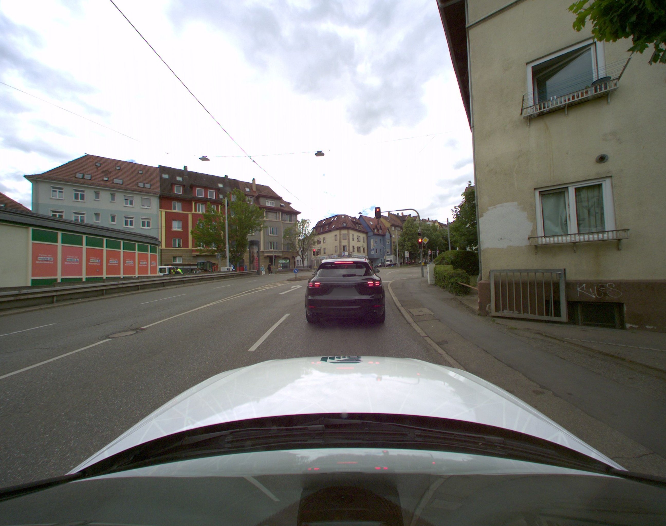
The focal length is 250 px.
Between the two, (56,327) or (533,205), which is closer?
(533,205)

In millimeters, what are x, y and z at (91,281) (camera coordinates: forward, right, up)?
(13591, -13431, -1049)

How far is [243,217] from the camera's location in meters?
27.4

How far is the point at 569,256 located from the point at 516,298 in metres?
1.35

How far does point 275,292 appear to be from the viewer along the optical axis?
12.3 metres

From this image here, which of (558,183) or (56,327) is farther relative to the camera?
(56,327)

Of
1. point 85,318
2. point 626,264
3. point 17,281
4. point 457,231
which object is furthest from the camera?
point 457,231

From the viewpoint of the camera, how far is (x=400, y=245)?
2581 inches

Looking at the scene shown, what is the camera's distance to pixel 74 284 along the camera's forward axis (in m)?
10.9

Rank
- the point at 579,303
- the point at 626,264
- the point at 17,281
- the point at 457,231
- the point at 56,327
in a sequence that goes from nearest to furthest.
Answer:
1. the point at 626,264
2. the point at 579,303
3. the point at 56,327
4. the point at 17,281
5. the point at 457,231

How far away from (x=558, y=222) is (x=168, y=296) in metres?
15.1

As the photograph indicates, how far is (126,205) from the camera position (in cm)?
4329

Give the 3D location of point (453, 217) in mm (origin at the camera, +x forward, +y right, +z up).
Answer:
(16099, 7492, 2794)

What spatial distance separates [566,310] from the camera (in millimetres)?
5609

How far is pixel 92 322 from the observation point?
6865 mm

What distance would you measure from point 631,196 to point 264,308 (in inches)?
369

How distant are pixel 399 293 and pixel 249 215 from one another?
22861mm

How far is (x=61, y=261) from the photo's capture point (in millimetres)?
12083

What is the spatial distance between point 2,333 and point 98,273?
381 inches

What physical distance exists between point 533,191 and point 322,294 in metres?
5.43

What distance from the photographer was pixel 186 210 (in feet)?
149

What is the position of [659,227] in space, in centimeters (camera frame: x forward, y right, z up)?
(470, 608, 64)

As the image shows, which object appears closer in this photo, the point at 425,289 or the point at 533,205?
the point at 533,205
